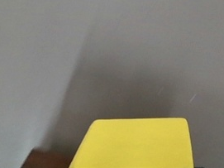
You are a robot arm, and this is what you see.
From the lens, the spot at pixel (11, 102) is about 522 mm away.
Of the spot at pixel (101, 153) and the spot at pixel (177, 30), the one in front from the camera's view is the spot at pixel (101, 153).
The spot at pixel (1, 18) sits 486 mm from the camera.
